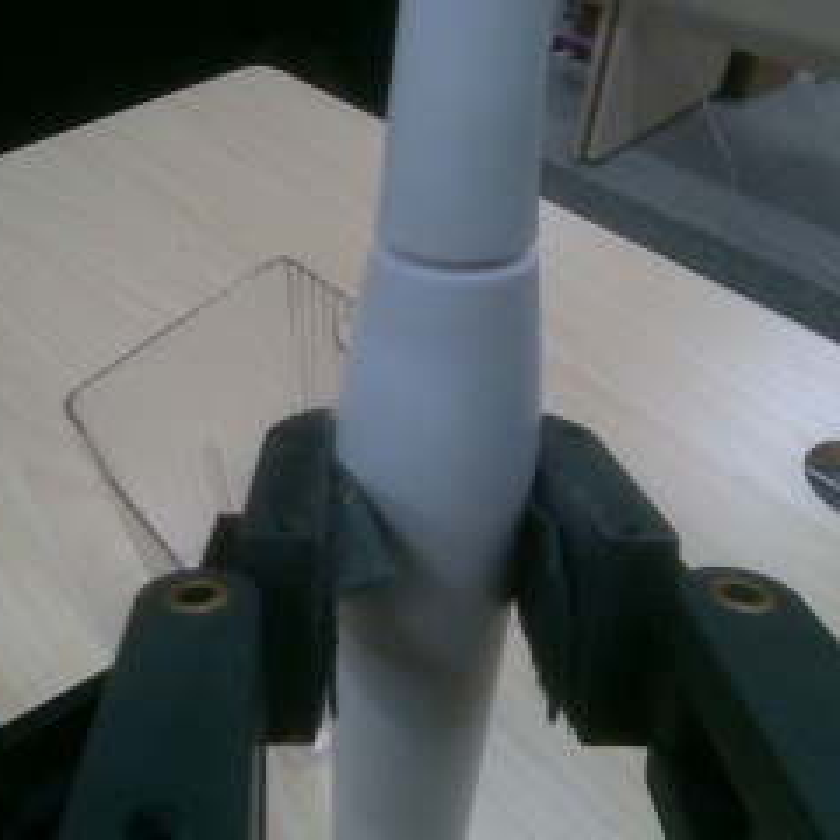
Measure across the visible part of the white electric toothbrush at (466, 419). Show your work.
Physical span ≈ 2.3 cm
Endpoints: (341, 418), (537, 421)
Span in pixels = √((537 - 341)² + (421 - 418)²) = 196 px
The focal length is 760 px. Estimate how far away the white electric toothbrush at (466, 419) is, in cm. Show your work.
Distance = focal length × physical span / span in pixels = 760 × 2.3 / 196 = 8.9 cm
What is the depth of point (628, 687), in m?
0.077
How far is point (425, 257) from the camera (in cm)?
7.7
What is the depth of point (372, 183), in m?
0.512
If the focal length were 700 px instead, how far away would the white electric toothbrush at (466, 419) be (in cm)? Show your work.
Distance = focal length × physical span / span in pixels = 700 × 2.3 / 196 = 8.2 cm
